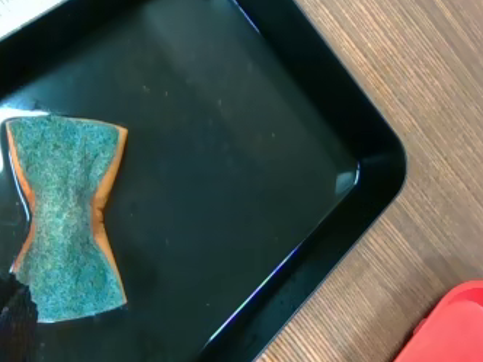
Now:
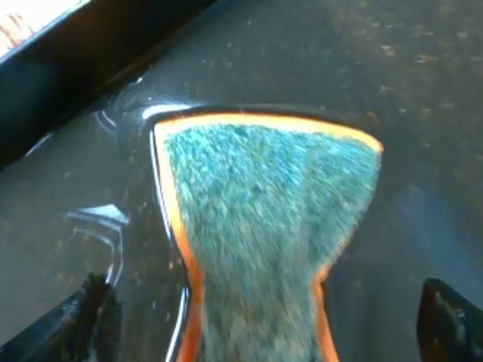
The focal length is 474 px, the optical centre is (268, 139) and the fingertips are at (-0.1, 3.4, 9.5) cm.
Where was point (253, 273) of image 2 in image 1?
[52, 182]
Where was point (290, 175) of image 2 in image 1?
[74, 140]
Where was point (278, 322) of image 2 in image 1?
[65, 206]
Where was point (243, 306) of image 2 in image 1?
[47, 198]
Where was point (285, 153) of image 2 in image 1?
[71, 129]
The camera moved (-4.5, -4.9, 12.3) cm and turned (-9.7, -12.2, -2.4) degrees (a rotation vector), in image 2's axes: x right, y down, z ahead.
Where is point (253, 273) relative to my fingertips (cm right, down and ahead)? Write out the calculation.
Same point in image 1: (52, 182)
Lens distortion: small
With the camera's turn undone = (52, 182) rotated by (9.7, 12.2, 2.4) degrees = (165, 95)
Disparity in y = 95 − 273 = -178 px
Pixels from centre = 95 − 139 = -44 px
Depth = (focal length × move down − pixels from centre × move ahead) ÷ disparity = (474 × (-4.9) − (-44) × 12.3) ÷ (-178) = (-2322.6 − (-541.2)) ÷ (-178) = -1781.4 ÷ (-178) = 10.0 cm
Right of the camera = (x − centre x) × depth ÷ focal length = (253 − 268) × 10.0 ÷ 474 = -0.3 cm
Down from the camera = (y − centre y) × depth ÷ focal length = (273 − 139) × 10.0 ÷ 474 = 2.8 cm
Offset = (right, down, depth) − fingertips = (-0.3, 2.8, 10.0) − (-0.1, 3.4, 9.5) = (-0.2, -0.6, 0.5) cm
Is that point where the fingertips would close? maybe
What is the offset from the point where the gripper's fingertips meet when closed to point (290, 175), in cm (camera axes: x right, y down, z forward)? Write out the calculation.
Same point in image 1: (74, 140)
Lens distortion: small
With the camera's turn undone = (74, 140) rotated by (9.7, 12.2, 2.4) degrees = (184, 55)
Disparity in y = 55 − 175 = -120 px
Pixels from centre = 55 − 139 = -84 px
Depth = (focal length × move down − pixels from centre × move ahead) ÷ disparity = (474 × (-4.9) − (-84) × 12.3) ÷ (-120) = (-2322.6 − (-1033.2)) ÷ (-120) = -1289.4 ÷ (-120) = 10.7 cm
Right of the camera = (x − centre x) × depth ÷ focal length = (290 − 268) × 10.7 ÷ 474 = 0.5 cm
Down from the camera = (y − centre y) × depth ÷ focal length = (175 − 139) × 10.7 ÷ 474 = 0.8 cm
Offset = (right, down, depth) − fingertips = (0.5, 0.8, 10.7) − (-0.1, 3.4, 9.5) = (0.6, -2.6, 1.2) cm
Is that point where the fingertips would close? no
